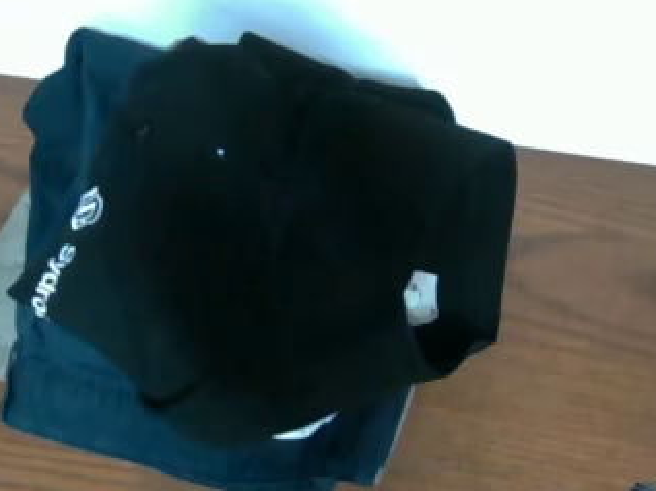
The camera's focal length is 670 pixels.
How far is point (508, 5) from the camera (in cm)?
39.5
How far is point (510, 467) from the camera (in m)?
0.428
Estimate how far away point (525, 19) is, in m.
0.403
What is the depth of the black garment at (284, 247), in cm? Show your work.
Real span ≈ 22.1 cm
Edges: (103, 143), (467, 354)
Span in pixels = √((467 − 103)² + (354 − 143)²) = 421 px
Depth = focal length × real span / span in pixels = 670 × 22.1 / 421 = 35.2 cm
